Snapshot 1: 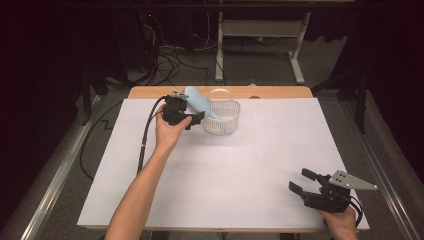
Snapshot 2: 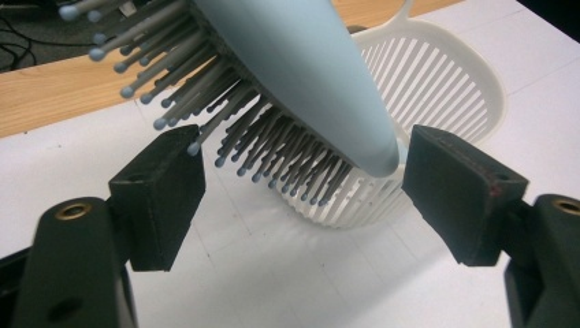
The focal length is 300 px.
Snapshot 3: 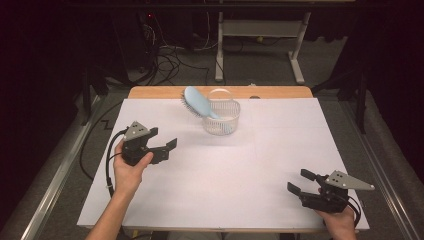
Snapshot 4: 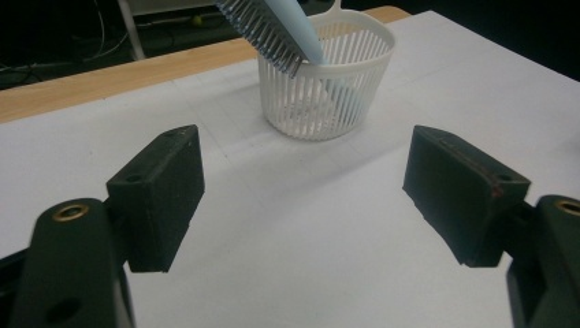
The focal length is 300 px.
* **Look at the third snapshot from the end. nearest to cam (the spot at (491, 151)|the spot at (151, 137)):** The spot at (151, 137)
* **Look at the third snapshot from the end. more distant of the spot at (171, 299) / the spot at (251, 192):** The spot at (251, 192)
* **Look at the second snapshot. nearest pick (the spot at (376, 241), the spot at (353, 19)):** The spot at (376, 241)
